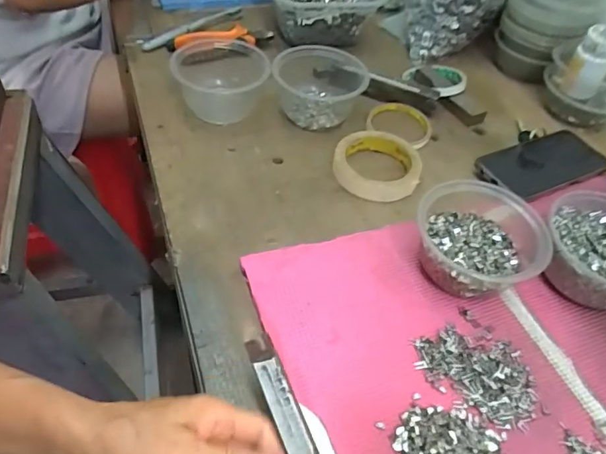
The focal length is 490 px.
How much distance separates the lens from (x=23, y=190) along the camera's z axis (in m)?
0.59

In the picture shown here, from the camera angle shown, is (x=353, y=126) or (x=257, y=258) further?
(x=353, y=126)

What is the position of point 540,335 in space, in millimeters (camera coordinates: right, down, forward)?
(211, 97, 438)

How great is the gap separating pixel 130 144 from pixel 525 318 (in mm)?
1221

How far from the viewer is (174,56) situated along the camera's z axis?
59.2 centimetres

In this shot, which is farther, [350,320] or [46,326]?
[46,326]

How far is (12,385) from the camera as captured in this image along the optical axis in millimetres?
312

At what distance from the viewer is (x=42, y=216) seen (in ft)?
2.71

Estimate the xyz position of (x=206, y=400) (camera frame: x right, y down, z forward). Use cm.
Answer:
(-6.4, 11.6, 32.6)

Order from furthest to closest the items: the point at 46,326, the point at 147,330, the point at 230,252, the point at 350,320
the point at 147,330, the point at 46,326, the point at 230,252, the point at 350,320

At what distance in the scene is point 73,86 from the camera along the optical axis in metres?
0.86

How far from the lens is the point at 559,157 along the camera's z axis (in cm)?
70.7

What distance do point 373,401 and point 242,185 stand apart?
0.871 feet

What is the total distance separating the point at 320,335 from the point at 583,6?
23.30 inches

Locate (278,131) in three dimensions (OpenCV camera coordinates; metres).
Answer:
(-0.031, -0.121, 0.618)

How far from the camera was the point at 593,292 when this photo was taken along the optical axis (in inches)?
17.05

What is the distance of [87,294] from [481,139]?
0.86 meters

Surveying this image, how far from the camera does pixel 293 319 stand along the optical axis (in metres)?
0.42

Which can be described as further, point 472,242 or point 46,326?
point 46,326

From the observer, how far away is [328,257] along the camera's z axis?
0.47 meters

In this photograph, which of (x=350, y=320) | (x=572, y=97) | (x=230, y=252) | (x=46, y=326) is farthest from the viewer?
(x=572, y=97)

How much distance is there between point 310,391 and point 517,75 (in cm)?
59.0

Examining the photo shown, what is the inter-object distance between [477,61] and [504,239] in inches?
16.03
